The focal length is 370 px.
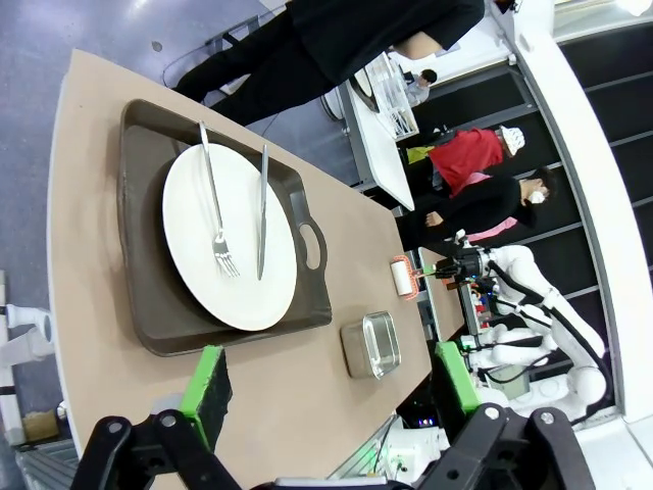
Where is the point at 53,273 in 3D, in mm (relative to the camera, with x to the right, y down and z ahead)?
(-236, 19, 261)

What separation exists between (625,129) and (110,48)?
4.845m

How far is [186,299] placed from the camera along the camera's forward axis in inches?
15.53

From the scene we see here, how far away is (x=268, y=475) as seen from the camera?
0.411 m

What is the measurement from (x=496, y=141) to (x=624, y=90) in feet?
8.518

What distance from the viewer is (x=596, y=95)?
10.760ft

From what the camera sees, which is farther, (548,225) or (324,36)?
(548,225)

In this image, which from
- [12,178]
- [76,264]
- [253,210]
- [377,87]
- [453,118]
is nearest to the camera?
[76,264]

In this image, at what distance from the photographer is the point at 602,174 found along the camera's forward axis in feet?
10.751

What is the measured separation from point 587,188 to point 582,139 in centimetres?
57.3

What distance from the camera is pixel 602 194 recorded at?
10.766 ft

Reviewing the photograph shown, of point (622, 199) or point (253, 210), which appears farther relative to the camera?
point (622, 199)

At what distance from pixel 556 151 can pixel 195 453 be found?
471.9 cm

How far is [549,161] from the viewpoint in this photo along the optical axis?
12.291 feet

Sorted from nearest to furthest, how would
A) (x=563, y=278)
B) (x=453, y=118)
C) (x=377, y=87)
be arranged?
(x=377, y=87), (x=563, y=278), (x=453, y=118)

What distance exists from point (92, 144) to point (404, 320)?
960 millimetres

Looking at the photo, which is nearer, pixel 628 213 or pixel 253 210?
pixel 253 210

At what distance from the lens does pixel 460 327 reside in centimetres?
277.7

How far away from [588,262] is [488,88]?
2459mm

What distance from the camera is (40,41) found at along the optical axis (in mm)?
934

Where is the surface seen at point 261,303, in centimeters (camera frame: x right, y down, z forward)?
(-8.5, 7.0, 48.4)

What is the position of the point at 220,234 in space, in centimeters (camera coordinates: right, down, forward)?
(-13.1, -2.0, 45.2)

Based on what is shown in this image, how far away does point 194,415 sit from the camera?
101 millimetres
